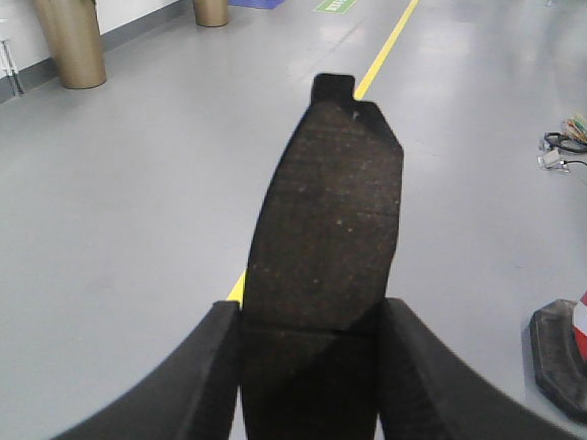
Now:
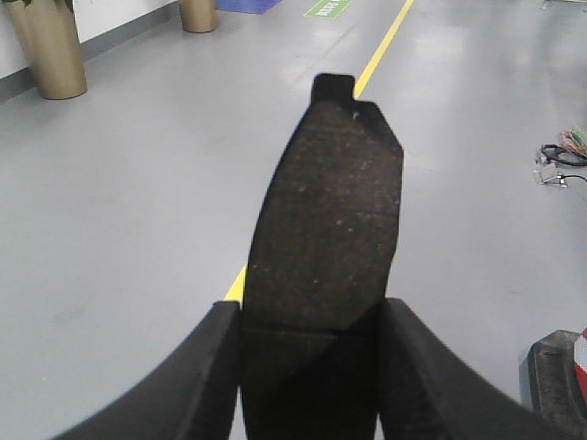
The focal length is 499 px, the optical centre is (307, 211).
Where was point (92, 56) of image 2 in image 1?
[110, 48]
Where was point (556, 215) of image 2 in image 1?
[558, 198]
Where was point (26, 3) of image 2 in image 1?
out of view
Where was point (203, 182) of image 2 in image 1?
[221, 166]
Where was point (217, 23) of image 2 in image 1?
[229, 18]
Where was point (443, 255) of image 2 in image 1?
[450, 233]
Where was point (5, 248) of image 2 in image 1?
[37, 224]
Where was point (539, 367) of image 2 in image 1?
[541, 332]
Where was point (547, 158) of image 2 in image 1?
[550, 145]
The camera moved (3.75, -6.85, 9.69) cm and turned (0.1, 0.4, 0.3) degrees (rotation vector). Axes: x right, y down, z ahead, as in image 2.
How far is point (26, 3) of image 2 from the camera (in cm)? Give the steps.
Same point in image 1: out of view, so can't triangulate
Depth ~ 223.7 cm
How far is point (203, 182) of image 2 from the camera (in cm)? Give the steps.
Same point in image 1: (221, 166)
Lens distortion: small
With the camera's turn undone = (221, 166) rotated by (-0.1, -0.4, -0.3) degrees = (217, 167)
Shift in y = 167 - 182 = -15 px
Pixels from centre = 167 - 211 = -44 px
Depth = (focal length * move down - pixels from centre * move ahead) / shift = (499 * (-6.85) - (-44) * 9.69) / (-15) = (-3418.15 - (-426.36)) / (-15) = -2991.79 / (-15) = 199.5 cm
